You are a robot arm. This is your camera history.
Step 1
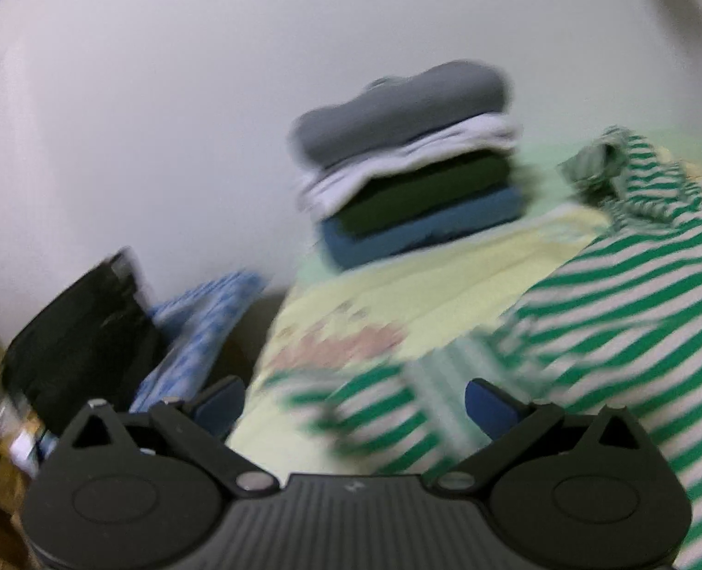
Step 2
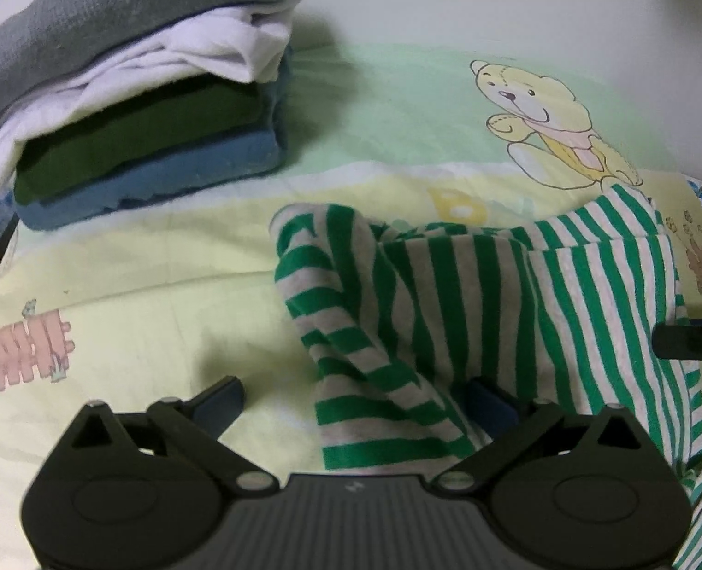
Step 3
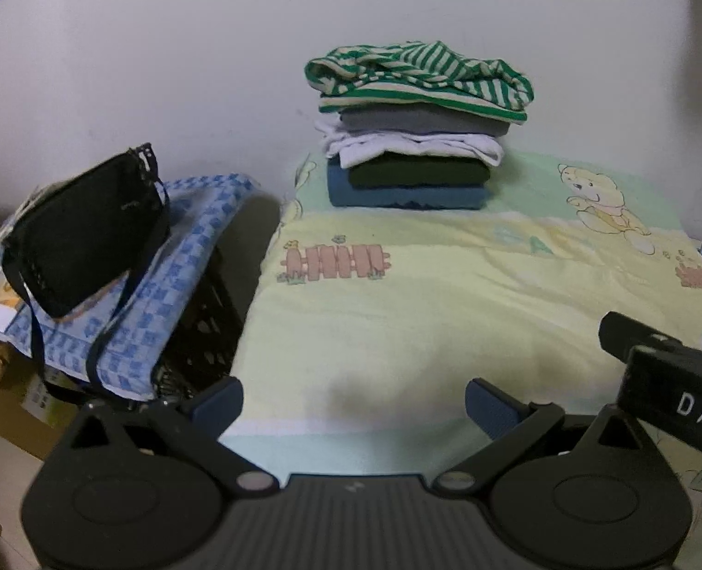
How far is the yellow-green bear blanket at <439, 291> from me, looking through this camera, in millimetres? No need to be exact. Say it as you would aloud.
Three hundred seventy-one millimetres.
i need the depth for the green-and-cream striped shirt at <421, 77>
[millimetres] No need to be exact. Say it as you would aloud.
Three hundred forty millimetres.
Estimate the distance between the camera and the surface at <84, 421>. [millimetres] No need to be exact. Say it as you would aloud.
Sixty-six millimetres.
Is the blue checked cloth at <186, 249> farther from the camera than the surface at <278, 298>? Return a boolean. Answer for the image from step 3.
True
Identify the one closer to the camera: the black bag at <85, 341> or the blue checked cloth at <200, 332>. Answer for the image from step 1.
The black bag.
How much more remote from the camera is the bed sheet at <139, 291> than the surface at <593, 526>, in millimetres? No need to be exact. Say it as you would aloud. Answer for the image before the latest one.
One hundred thirty-eight millimetres.
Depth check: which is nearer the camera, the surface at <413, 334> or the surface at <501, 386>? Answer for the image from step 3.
The surface at <501, 386>.
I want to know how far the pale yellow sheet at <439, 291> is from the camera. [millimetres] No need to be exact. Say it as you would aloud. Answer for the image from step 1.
Two hundred ninety-three millimetres.
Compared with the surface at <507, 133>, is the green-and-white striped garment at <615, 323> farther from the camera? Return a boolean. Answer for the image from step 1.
False
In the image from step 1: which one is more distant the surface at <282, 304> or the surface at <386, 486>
The surface at <282, 304>.
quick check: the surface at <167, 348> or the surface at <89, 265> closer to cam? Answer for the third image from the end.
The surface at <167, 348>.
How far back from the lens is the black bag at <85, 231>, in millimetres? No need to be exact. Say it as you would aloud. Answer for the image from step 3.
Three hundred sixty-seven millimetres.
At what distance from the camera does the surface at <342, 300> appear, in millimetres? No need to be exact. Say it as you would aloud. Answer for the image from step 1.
Three hundred forty-one millimetres.
